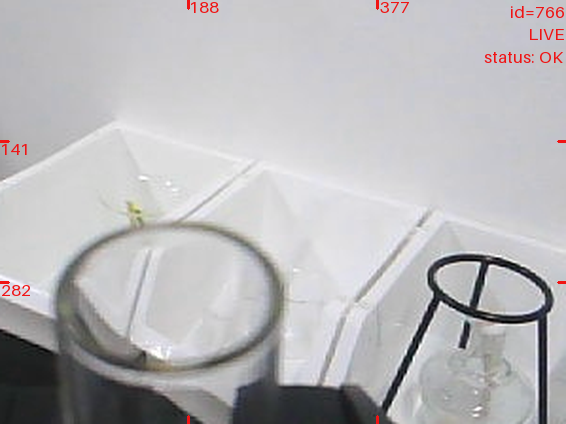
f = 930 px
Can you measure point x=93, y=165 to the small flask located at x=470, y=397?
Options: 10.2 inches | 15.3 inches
15.3 inches

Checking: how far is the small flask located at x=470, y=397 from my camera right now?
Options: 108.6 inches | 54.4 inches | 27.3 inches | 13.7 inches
27.3 inches

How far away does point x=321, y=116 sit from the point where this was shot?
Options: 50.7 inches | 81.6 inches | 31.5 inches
31.5 inches

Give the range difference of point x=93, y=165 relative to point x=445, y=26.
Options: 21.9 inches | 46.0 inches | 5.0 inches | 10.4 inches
5.0 inches

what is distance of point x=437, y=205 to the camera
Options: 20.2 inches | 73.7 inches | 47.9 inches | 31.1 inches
31.1 inches

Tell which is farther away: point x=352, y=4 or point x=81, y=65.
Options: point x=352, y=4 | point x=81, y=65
point x=81, y=65

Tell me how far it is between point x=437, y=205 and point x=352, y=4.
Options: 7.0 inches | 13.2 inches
7.0 inches

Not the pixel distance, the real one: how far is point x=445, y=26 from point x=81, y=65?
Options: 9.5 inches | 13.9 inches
13.9 inches

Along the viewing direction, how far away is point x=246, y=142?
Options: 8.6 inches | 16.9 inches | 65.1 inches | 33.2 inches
33.2 inches

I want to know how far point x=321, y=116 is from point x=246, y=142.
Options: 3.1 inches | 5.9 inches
3.1 inches

